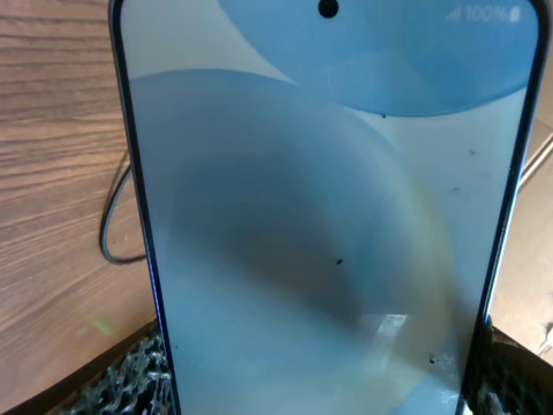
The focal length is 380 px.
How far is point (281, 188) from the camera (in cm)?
7.3
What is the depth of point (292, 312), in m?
0.08
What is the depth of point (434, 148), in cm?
7.0
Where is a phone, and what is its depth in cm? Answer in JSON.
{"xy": [328, 114], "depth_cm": 6.9}
